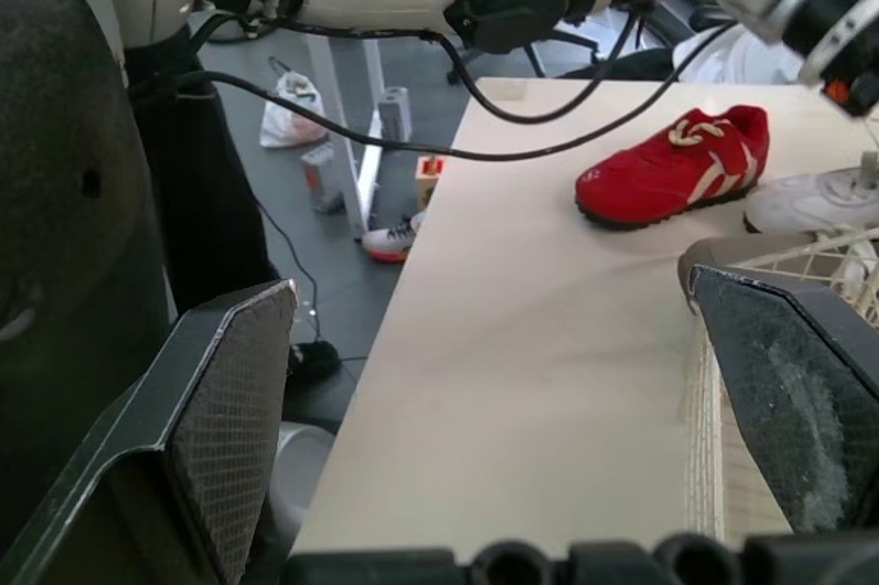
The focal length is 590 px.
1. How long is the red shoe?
0.16 metres
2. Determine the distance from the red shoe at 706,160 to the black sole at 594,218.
0.09 metres
